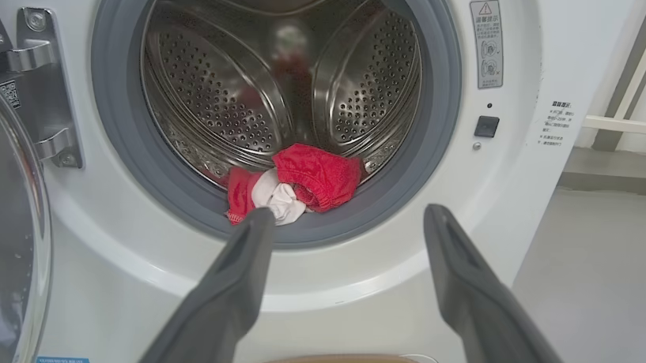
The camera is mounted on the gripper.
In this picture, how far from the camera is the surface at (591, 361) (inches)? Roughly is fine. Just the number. 27
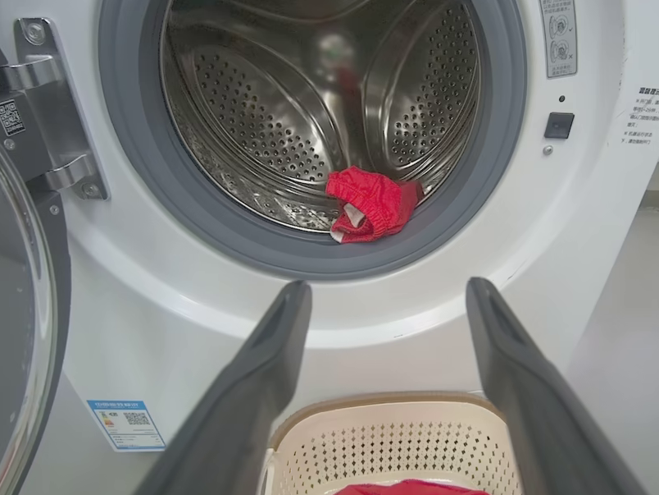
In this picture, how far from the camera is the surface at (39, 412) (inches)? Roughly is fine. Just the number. 10
